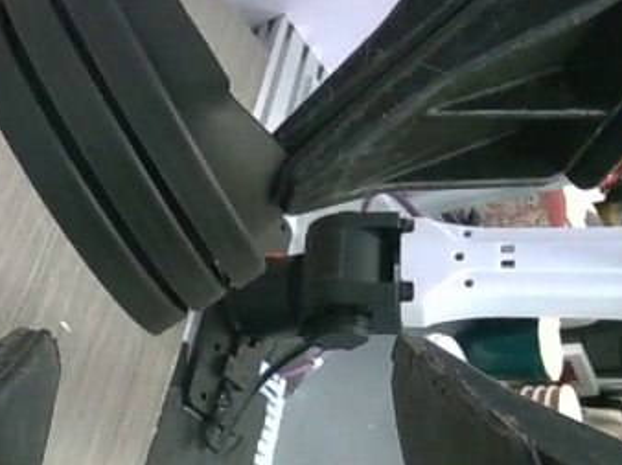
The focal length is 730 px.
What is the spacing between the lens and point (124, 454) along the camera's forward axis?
1.462 feet

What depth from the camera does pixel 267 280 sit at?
20.75 inches

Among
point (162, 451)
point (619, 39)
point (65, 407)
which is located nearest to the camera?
point (619, 39)

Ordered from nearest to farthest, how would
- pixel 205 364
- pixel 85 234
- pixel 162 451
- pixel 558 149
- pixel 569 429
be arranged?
pixel 569 429 < pixel 85 234 < pixel 558 149 < pixel 162 451 < pixel 205 364

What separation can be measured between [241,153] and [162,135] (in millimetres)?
20

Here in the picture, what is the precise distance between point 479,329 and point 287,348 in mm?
378

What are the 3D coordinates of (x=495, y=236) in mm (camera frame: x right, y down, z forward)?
(118, 3, 481)

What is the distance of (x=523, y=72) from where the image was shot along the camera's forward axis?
0.564 feet

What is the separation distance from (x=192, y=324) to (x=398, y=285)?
0.514ft

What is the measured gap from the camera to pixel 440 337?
2.868 ft

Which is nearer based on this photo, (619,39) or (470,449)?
(470,449)

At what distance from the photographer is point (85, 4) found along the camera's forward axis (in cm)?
13.4

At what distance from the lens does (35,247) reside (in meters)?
0.419

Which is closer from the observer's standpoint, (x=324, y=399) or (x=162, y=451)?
(x=162, y=451)

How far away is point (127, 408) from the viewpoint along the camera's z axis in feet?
1.498

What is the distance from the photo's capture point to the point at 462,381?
11.2cm

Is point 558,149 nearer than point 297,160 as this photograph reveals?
No

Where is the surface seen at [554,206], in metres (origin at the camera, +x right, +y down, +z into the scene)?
(0.281, -0.029, 0.873)

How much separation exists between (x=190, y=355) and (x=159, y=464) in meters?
0.081

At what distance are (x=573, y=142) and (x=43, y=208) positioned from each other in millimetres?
331

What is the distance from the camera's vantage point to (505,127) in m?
0.184

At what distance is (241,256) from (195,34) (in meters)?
0.046

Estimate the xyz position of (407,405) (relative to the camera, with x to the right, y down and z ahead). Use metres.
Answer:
(0.017, 0.032, 0.134)
